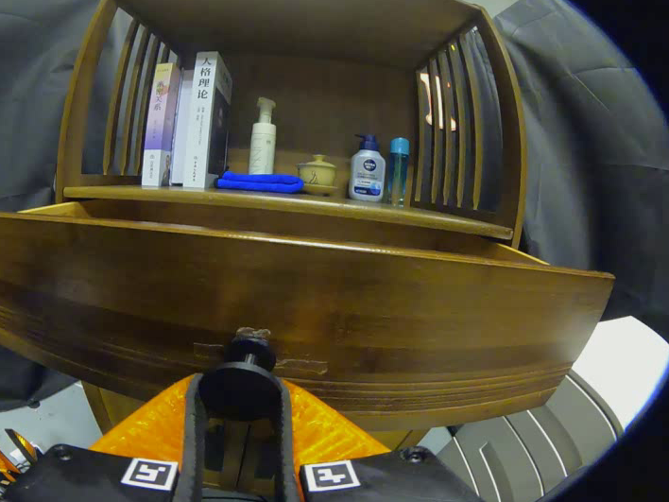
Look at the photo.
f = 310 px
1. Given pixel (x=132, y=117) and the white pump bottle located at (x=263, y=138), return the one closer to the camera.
Pixel (x=132, y=117)
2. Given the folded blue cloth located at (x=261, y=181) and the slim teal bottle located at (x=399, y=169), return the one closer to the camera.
The folded blue cloth
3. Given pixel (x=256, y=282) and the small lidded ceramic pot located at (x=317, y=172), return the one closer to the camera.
Pixel (x=256, y=282)
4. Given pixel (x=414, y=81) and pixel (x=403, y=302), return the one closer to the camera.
Pixel (x=403, y=302)
